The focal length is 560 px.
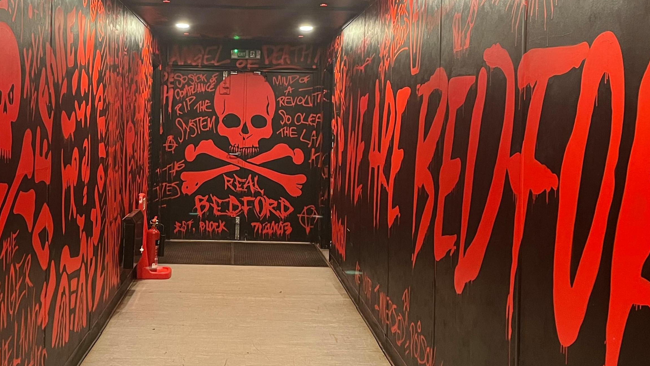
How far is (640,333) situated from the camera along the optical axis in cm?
144

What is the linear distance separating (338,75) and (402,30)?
245 cm

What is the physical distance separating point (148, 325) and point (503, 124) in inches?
118

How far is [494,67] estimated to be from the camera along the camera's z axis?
7.67 ft

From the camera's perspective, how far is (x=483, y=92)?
2.44 metres

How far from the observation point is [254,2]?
466 cm

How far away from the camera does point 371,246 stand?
437cm

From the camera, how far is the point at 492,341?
90.1 inches

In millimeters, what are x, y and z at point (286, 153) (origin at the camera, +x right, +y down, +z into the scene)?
(-510, -387, 7270)

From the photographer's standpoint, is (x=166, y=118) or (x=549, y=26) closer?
(x=549, y=26)

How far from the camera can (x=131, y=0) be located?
4.49 m

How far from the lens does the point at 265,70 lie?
7139mm

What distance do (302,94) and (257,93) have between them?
1.92 ft

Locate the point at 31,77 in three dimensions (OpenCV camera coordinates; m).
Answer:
(-1.35, -0.48, 2.41)

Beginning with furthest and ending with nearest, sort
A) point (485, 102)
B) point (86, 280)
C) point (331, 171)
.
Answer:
1. point (331, 171)
2. point (86, 280)
3. point (485, 102)

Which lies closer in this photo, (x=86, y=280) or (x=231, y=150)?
(x=86, y=280)

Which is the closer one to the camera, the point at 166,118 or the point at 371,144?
the point at 371,144

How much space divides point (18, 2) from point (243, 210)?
520cm

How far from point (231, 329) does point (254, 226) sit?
3306mm

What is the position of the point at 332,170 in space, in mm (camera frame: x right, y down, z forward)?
(60, -139, 6432)

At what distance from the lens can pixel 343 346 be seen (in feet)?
12.9

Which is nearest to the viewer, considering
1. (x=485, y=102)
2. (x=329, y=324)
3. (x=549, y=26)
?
(x=549, y=26)

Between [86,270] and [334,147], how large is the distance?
11.0ft
